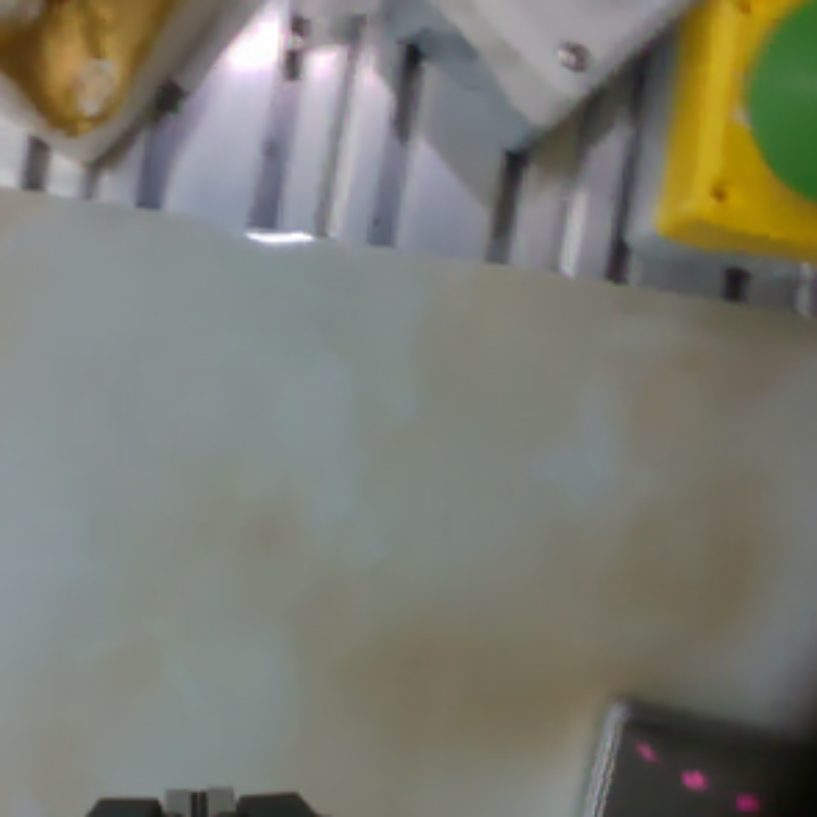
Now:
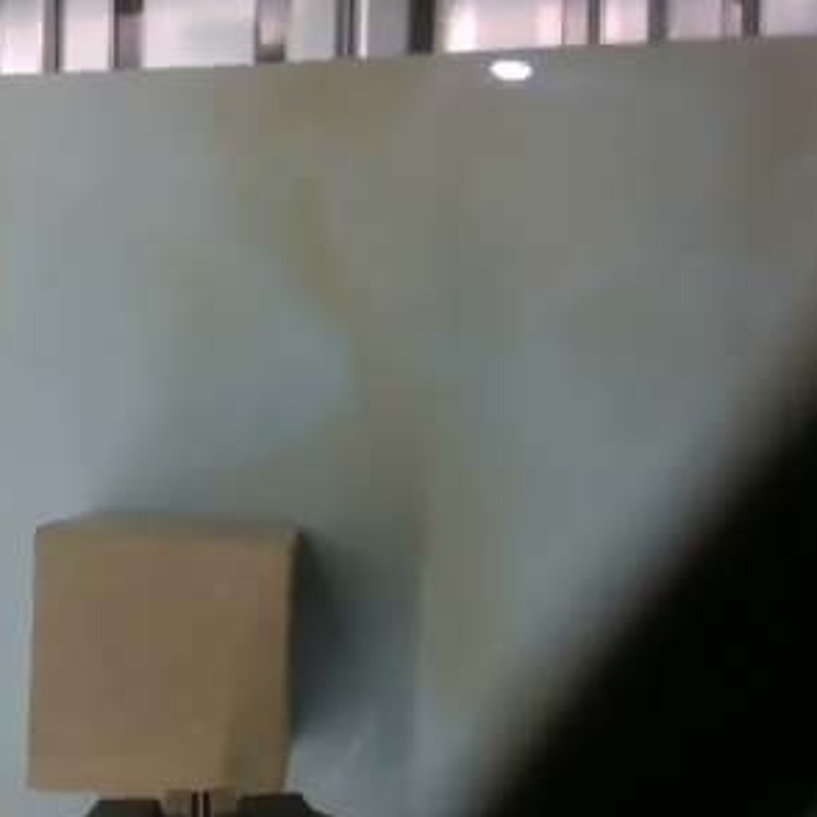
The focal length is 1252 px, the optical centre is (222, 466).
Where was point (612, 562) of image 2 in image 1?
out of view
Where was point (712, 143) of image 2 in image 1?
out of view
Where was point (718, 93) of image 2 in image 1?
out of view
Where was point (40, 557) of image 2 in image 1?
out of view
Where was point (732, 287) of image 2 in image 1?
out of view
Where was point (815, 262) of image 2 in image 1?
out of view
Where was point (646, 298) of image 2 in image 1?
out of view
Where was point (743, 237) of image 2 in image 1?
out of view
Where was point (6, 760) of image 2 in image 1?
out of view
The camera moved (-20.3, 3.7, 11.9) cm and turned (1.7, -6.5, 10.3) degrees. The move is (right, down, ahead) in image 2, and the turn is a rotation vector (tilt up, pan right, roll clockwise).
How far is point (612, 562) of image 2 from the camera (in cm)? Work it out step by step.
Same point in image 1: out of view, so can't triangulate
Depth by eye ~ 32.6 cm
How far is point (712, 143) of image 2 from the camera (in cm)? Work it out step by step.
Same point in image 1: out of view, so can't triangulate
Depth by eye ~ 32.2 cm
